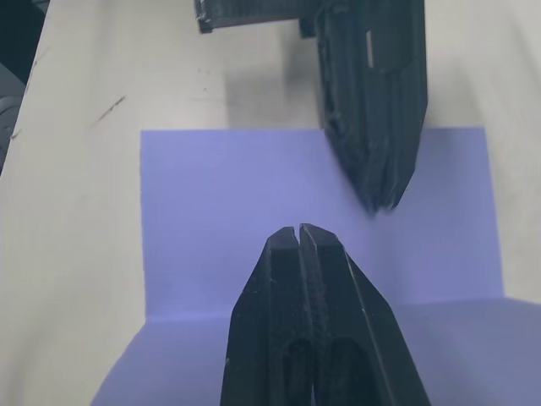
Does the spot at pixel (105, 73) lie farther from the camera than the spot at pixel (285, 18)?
yes

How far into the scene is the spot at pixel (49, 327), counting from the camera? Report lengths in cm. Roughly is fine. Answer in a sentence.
From the look of it, the spot at pixel (49, 327) is 12 centimeters from the camera.

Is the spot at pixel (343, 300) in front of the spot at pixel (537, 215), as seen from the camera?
yes

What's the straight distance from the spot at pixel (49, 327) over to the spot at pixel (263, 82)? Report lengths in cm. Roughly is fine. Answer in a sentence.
The spot at pixel (263, 82) lies at a distance from the spot at pixel (49, 327) of about 13 centimeters.

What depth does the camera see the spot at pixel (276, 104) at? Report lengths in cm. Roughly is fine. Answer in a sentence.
The spot at pixel (276, 104) has a depth from the camera of 15 centimeters.

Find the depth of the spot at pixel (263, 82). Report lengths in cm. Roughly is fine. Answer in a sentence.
The camera is separated from the spot at pixel (263, 82) by 15 centimeters.

